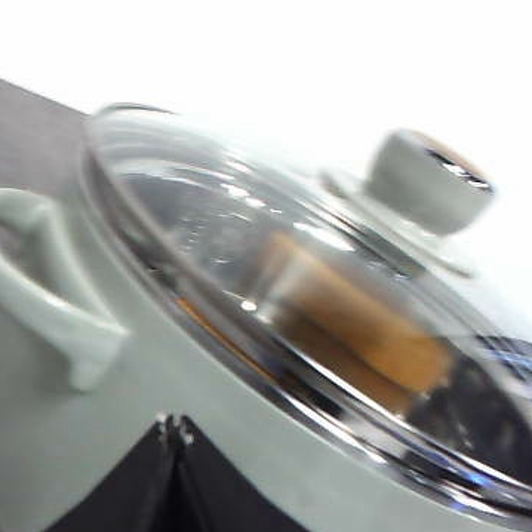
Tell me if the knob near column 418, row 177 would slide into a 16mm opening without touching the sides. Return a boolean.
false

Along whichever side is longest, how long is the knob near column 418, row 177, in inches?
1.6in

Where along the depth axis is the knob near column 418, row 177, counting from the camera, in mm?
236mm

